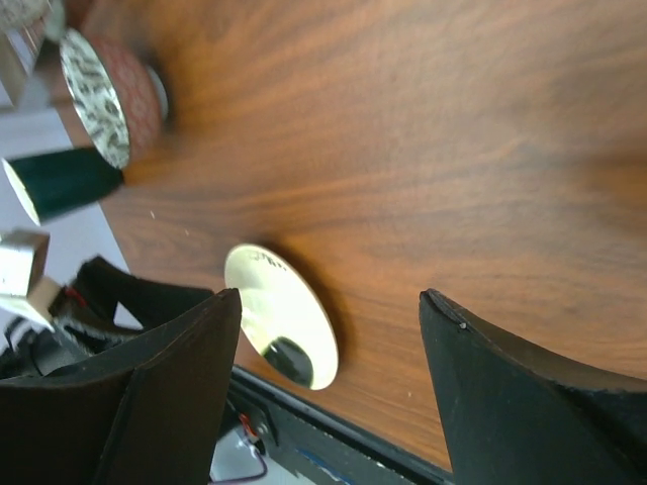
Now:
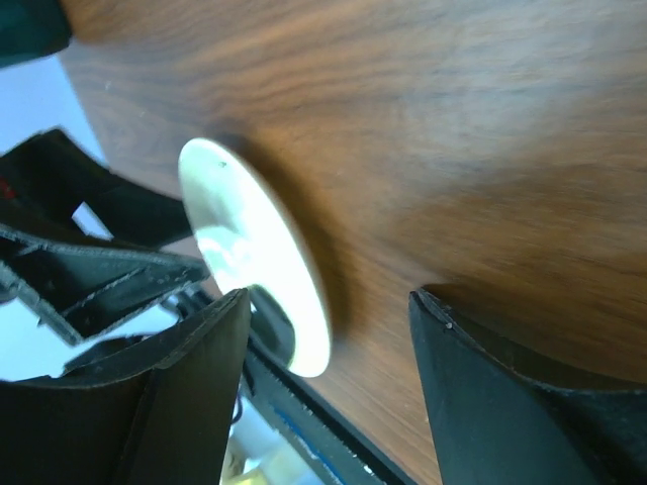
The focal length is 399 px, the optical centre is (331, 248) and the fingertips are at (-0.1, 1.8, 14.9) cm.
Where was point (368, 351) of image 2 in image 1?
[369, 361]
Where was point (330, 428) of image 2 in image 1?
[346, 444]
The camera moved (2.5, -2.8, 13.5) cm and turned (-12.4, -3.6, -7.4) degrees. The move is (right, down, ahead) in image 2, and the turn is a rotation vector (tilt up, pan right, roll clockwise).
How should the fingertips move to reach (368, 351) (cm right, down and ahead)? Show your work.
In image 1: (369, 361)
Lens distortion: small
With the camera's turn undone = (369, 361) rotated by (12.4, 3.6, 7.4) degrees = (384, 278)
Disparity in y = 278 − 351 = -73 px
Pixels from centre = 278 − 248 = 30 px
Depth = (focal length × move down − pixels from centre × move ahead) / disparity = (399 × (-2.8) − 30 × 13.5) / (-73) = (-1117.2 − 405) / (-73) = -1522.2 / (-73) = 20.9 cm
Right of the camera = (x − centre x) × depth / focal length = (368 − 331) × 20.9 / 399 = 1.9 cm
Down from the camera = (y − centre y) × depth / focal length = (351 − 248) × 20.9 / 399 = 5.4 cm
Offset = (right, down, depth) − fingertips = (1.9, 5.4, 20.9) − (-0.1, 1.8, 14.9) = (2.0, 3.6, 6.0) cm
Between the fingers? no
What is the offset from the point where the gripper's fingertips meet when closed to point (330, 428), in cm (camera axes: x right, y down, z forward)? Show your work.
In image 1: (346, 444)
Lens distortion: small
With the camera's turn undone = (346, 444) rotated by (12.4, 3.6, 7.4) degrees = (351, 348)
Disparity in y = 348 − 428 = -80 px
Pixels from centre = 348 − 248 = 100 px
Depth = (focal length × move down − pixels from centre × move ahead) / disparity = (399 × (-2.8) − 100 × 13.5) / (-80) = (-1117.2 − 1350) / (-80) = -2467.2 / (-80) = 30.8 cm
Right of the camera ≈ -0.1 cm
Down from the camera ≈ 14.1 cm
Offset = (right, down, depth) − fingertips = (-0.1, 14.1, 30.8) − (-0.1, 1.8, 14.9) = (0.0, 12.3, 15.9) cm
Between the fingers? no
